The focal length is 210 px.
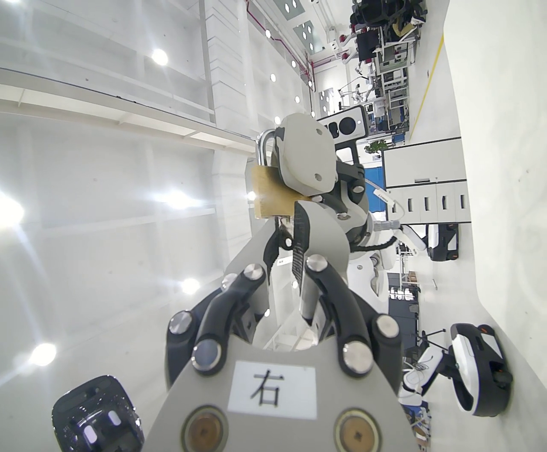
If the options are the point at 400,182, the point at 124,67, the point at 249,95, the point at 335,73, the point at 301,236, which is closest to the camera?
the point at 301,236

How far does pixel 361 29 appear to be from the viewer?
3869 millimetres

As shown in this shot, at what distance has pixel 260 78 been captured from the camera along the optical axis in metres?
4.90

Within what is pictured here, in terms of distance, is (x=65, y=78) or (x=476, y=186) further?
(x=65, y=78)

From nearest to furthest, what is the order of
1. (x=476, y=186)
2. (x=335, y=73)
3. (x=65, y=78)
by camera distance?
1. (x=476, y=186)
2. (x=65, y=78)
3. (x=335, y=73)

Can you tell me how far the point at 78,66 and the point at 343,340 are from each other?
11.909 ft

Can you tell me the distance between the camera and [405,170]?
1.61 metres

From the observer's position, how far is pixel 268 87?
16.395ft

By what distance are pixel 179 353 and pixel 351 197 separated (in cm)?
15.1

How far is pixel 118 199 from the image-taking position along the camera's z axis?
8.053 feet

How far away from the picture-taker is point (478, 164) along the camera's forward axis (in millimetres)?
355

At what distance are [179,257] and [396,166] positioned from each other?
2.99m

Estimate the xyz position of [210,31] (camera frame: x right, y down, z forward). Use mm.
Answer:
(-1171, -3447, 3667)

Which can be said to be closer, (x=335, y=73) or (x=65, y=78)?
(x=65, y=78)

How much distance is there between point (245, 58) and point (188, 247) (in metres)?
4.11

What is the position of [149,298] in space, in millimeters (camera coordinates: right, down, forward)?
(-1678, 1149, 2705)

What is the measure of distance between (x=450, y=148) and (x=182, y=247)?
131.43 inches

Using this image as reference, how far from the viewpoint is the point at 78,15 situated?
83.27 inches

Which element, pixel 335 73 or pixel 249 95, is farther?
pixel 335 73

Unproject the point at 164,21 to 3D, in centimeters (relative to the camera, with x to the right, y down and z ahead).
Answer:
(-174.3, -309.5, 304.4)

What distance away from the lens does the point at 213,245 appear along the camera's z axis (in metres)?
3.55

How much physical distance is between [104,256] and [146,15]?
353.4cm

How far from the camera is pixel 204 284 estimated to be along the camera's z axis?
3.39 meters
